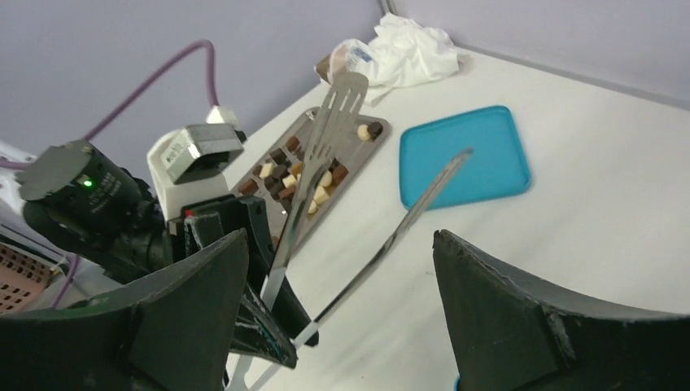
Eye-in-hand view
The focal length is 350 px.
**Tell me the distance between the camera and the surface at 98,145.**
Approximately 0.761 metres.

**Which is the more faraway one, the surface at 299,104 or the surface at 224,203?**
The surface at 299,104, I'd say.

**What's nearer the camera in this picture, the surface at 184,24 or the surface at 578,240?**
The surface at 578,240.

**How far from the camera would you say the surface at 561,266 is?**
Somewhere near 0.401 metres.

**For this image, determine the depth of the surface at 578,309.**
The depth is 0.066 metres.

